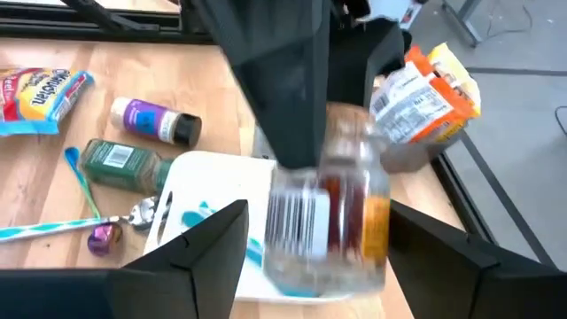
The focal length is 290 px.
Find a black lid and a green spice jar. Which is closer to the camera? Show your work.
Black lid: at (190, 123), depth ≈ 37.8 cm
Green spice jar: at (122, 167), depth ≈ 32.5 cm
Comparison: 32.5 < 37.8
Closer to the camera: green spice jar
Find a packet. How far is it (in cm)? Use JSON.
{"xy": [40, 91], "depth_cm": 35.3}
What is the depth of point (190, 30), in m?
0.521
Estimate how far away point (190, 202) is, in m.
0.349
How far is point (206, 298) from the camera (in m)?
0.067
